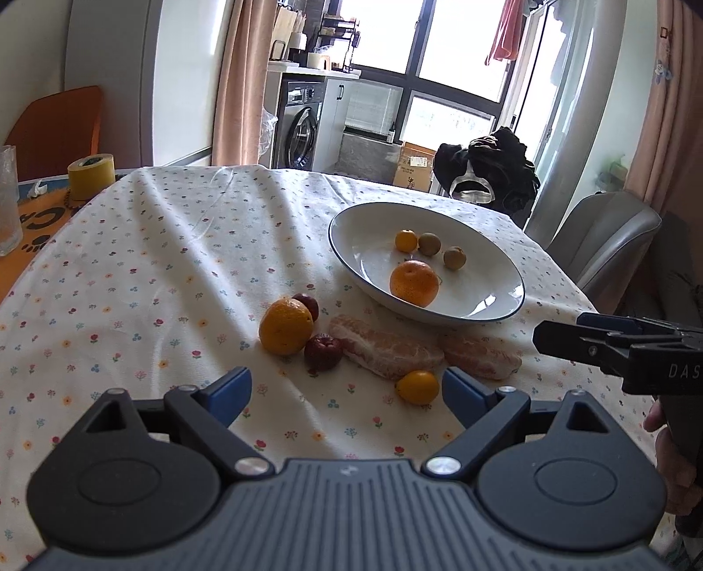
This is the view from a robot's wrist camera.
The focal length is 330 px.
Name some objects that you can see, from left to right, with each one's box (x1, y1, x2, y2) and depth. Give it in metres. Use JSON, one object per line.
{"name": "yellow tape roll", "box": [68, 154, 116, 202], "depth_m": 0.339}
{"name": "orange fruit", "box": [259, 297, 314, 356], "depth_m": 0.210}
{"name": "washing machine", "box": [272, 78, 326, 170], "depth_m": 1.637}
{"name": "dark red fruit", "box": [292, 293, 319, 322], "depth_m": 0.250}
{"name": "dark red fruit", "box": [304, 334, 343, 372], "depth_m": 0.216}
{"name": "white bowl", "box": [328, 202, 525, 326], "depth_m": 0.331}
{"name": "pinkish sausage", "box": [329, 315, 444, 381], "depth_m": 0.223}
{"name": "orange fruit", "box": [390, 260, 439, 307], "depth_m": 0.268}
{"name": "orange fruit", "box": [395, 230, 418, 253], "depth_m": 0.356}
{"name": "orange fruit", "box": [395, 370, 440, 405], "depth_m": 0.209}
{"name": "small brown ball", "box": [418, 233, 442, 257], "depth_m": 0.361}
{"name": "black bag", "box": [433, 127, 540, 220], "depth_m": 1.098}
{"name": "pinkish sausage", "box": [438, 334, 522, 380], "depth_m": 0.238}
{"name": "small brown ball", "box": [443, 246, 467, 271], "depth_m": 0.347}
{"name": "gray chair", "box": [547, 191, 661, 313], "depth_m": 0.906}

